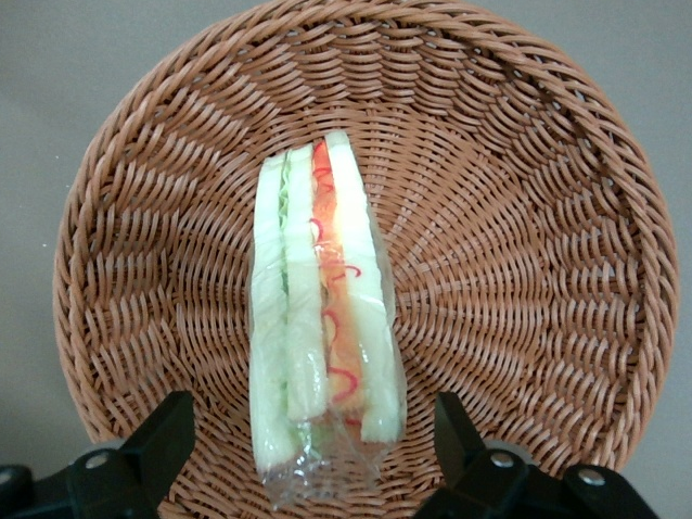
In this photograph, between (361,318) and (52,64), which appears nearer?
(361,318)

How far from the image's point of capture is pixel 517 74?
19.0cm

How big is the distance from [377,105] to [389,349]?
5.62 inches

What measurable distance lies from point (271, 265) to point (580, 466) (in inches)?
4.49

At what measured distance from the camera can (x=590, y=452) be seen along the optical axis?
0.206 meters

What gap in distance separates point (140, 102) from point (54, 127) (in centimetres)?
9.5

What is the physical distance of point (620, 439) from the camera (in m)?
0.198

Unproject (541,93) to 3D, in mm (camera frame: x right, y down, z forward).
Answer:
(88, -74, 188)

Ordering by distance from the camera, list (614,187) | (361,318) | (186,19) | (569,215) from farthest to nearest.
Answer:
(186,19)
(569,215)
(614,187)
(361,318)

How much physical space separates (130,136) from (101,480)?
151 millimetres

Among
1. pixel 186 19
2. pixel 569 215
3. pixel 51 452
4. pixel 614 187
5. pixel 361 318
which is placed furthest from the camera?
pixel 51 452

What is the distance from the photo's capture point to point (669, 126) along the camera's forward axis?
0.239m

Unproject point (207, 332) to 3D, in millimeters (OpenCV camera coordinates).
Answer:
(-80, 43, 244)

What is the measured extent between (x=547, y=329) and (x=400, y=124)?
143 mm

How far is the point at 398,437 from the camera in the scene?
13.0 centimetres

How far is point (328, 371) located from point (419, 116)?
0.155 m

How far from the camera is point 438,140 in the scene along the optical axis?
8.95 inches

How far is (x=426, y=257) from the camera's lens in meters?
0.236

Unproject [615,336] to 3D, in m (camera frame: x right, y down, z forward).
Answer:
(0.134, 0.038, 0.206)

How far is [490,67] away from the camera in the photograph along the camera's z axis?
0.625 ft

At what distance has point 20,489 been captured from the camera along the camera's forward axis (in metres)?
0.097

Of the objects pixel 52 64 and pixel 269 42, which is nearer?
pixel 269 42
